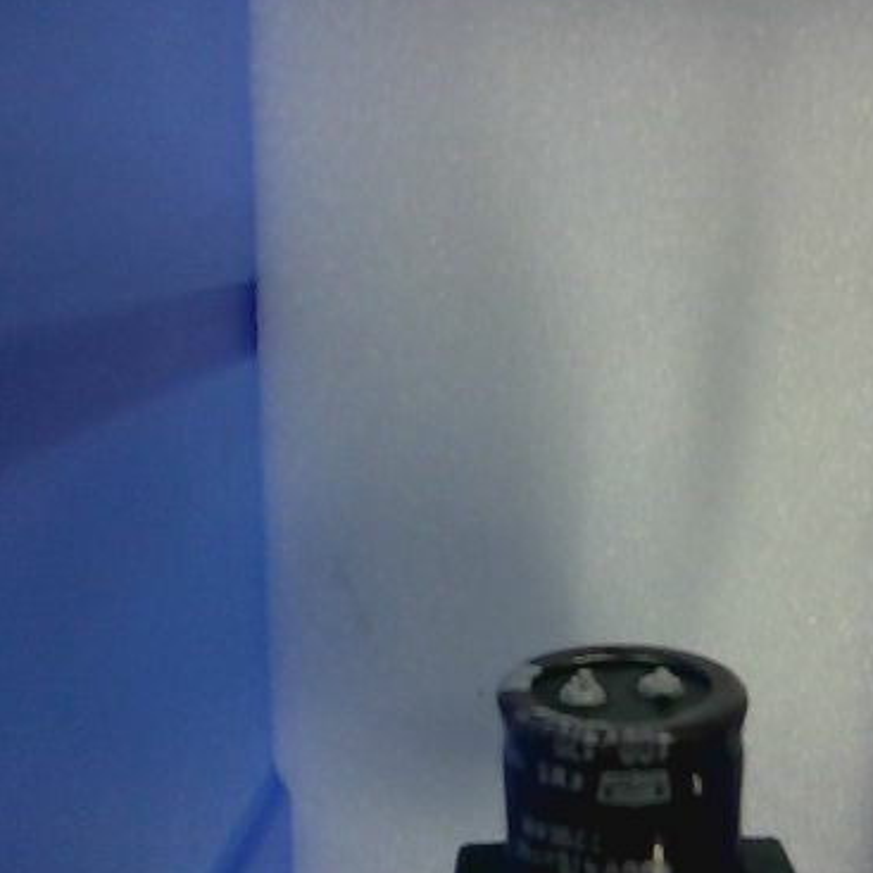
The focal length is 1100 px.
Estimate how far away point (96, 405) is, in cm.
12.4
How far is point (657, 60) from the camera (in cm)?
16.0
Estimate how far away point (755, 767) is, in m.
0.186
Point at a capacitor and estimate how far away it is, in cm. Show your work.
Pixel: (622, 733)
Edges: (510, 858), (736, 858)
Size in the image = 736 - 510 = 226 px
Real size ~ 2.7 cm
Distance from the camera = focal length * real size / size in the image = 1100 * 2.7 / 226 = 13.1 cm
